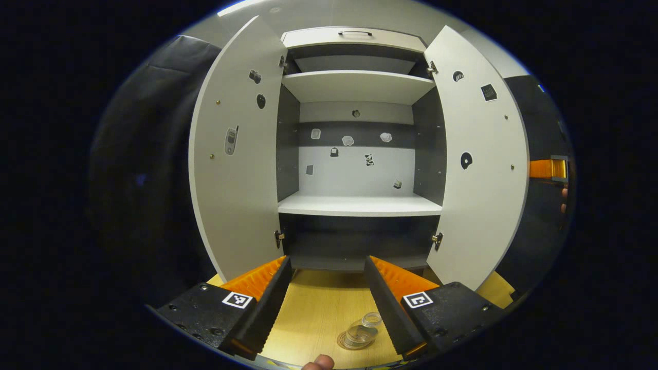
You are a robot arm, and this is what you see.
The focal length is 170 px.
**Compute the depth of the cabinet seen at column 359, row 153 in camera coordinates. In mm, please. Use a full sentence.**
From where the picture was taken, the cabinet seen at column 359, row 153 is about 639 mm away.

